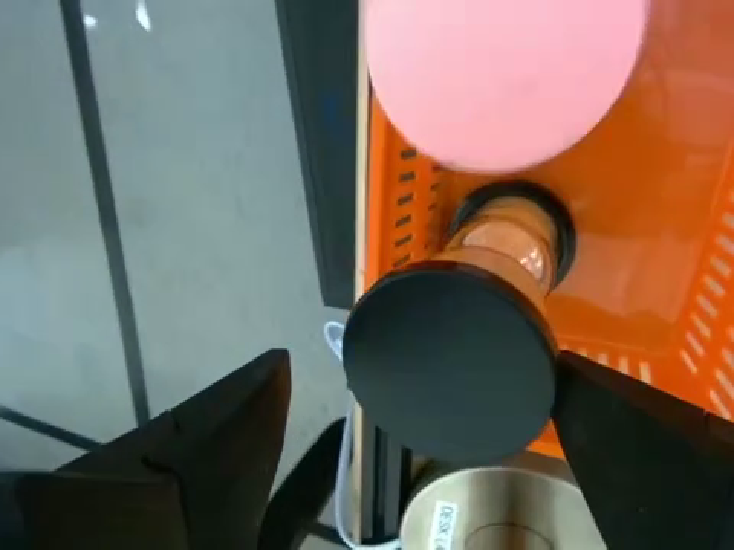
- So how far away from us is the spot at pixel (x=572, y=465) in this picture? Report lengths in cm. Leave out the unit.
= 9.4
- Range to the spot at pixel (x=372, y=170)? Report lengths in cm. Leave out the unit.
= 12.5
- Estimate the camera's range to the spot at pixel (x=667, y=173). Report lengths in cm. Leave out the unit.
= 15.4
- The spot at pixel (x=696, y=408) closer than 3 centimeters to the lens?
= No.
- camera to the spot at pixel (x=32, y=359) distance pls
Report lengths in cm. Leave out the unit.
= 168.1
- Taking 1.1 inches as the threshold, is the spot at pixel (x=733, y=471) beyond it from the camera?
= Yes.
